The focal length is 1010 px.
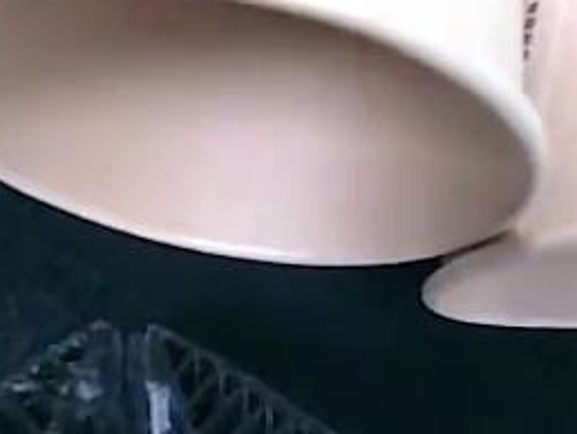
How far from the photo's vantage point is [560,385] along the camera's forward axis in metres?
0.179

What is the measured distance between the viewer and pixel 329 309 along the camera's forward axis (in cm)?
16.6

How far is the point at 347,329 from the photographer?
166 mm

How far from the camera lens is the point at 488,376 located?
17.5cm

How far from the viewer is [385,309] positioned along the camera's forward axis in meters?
0.169

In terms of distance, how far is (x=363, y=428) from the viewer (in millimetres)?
165

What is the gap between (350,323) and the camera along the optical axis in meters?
0.167

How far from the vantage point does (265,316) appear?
162mm

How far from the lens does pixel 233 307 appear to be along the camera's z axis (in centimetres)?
16.0
